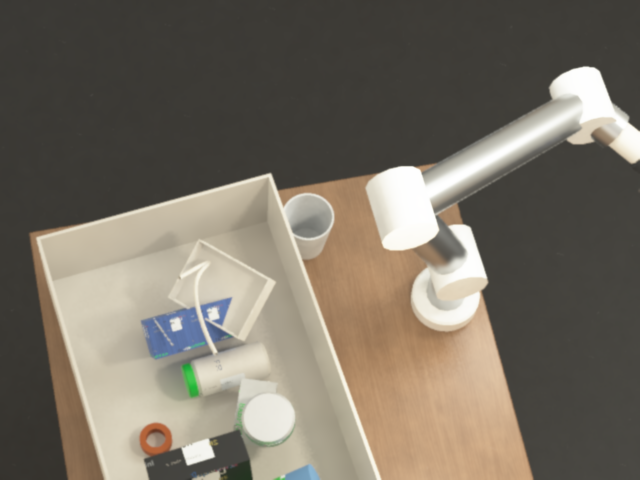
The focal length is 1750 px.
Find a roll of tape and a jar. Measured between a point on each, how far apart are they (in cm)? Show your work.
Roll of tape: at (151, 430), depth ≈ 286.1 cm
Jar: at (226, 369), depth ≈ 286.4 cm
Offset in the image plane ≈ 15.8 cm
Depth offset = 286.4 − 286.1 = 0.3 cm
Straight-line distance = √(offset in the image plane² + depth offset²) = √(15.8² + 0.3²) = 15.8 cm
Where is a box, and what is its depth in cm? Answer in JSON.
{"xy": [185, 329], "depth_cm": 284.9}
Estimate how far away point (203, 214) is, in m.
2.948
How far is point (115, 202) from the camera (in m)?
3.876
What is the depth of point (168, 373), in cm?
292.2
